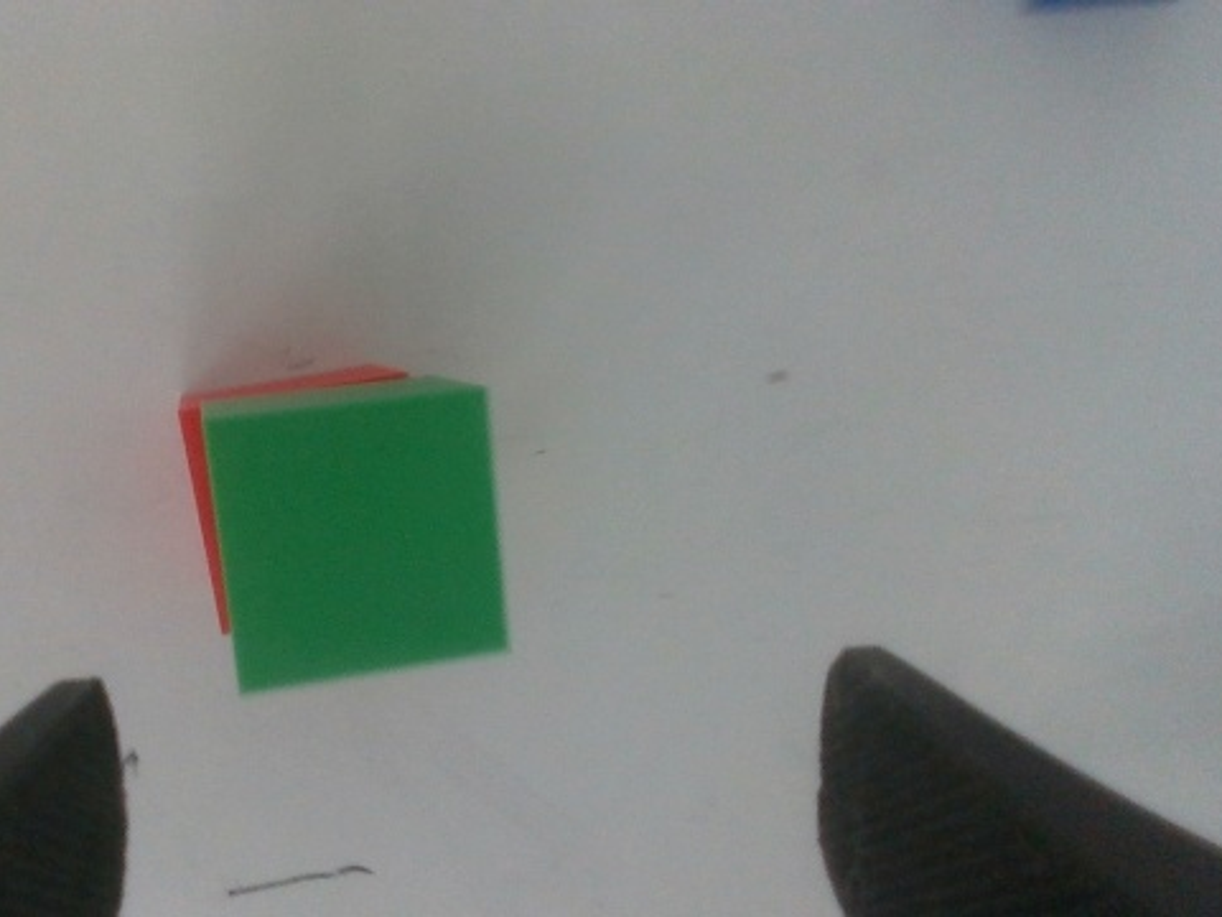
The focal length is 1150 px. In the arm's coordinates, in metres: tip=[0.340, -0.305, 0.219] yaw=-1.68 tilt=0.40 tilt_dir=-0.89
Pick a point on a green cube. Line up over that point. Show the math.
Green cube: pixel (360, 531)
Where the gripper would land: (354, 623)
Offset right in the image ~ 0.000 m
Offset up in the image ~ 0.014 m
Image right, in the arm's axes = (cos(yaw), sin(yaw)) = (cos(-1.68), sin(-1.68)) = (-0.109, -0.994)
Image up, in the arm's axes = (-sin(yaw), cos(yaw)) = (0.994, -0.109)
Move = offset right * image right + offset up * image up = 0.000 * (-0.109, -0.994) + 0.014 * (0.994, -0.109) = (0.014, -0.002) m
New position = tip + move = (0.340, -0.305) + (0.014, -0.002) = (0.354, -0.307) m
Length of the move = sqrt(0.014**2 + (-0.002)**2) = 0.014 m
Lined up already (within 0.02 m)? 0.014 < 0.02, so yes
